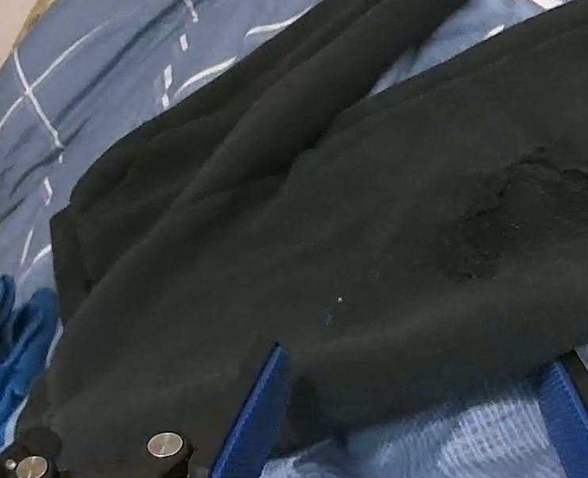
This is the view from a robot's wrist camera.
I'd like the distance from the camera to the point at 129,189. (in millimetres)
About 364 mm from the camera.
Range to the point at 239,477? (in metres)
Around 0.083 m.
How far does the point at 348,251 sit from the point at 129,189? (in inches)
My estimate is 9.4 in.
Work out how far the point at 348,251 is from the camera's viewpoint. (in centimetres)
That's 18.4 cm.
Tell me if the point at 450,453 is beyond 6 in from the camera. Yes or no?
no
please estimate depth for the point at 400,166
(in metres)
It's roughly 0.191 m from the lens.
